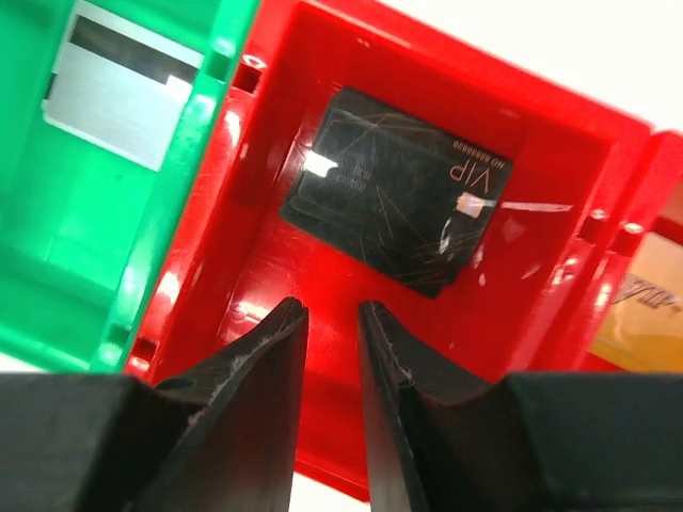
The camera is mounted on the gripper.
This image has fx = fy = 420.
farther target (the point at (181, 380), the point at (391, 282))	the point at (391, 282)
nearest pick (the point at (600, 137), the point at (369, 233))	the point at (600, 137)
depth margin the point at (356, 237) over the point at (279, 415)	12 centimetres
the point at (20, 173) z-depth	20 centimetres
